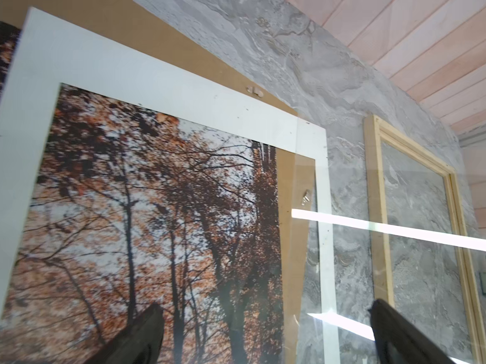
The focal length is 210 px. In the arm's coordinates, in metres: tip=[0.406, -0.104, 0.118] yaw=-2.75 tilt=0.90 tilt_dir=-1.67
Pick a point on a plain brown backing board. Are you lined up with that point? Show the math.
Plain brown backing board: at (119, 20)
Where the gripper would land, going straight down: (202, 289)
Offset right in the picture ≈ -0.094 m
Offset up in the picture ≈ 0.215 m
Picture right, in the arm's axes = (cos(yaw), sin(yaw)) = (cos(-2.75), sin(-2.75)) = (-0.924, -0.382)
Picture up, in the arm's axes = (-sin(yaw), cos(yaw)) = (0.382, -0.924)
Move = offset right × picture right + offset up × picture up = -0.094 × (-0.924, -0.382) + 0.215 × (0.382, -0.924) = (0.169, -0.163) m
Target = tip + move = (0.406, -0.104) + (0.169, -0.163) = (0.575, -0.267) m
Length of the move = √(0.169² + (-0.163)²) = 0.235 m
Lined up (within 0.02 m)? 0.235 ≥ 0.02, so no
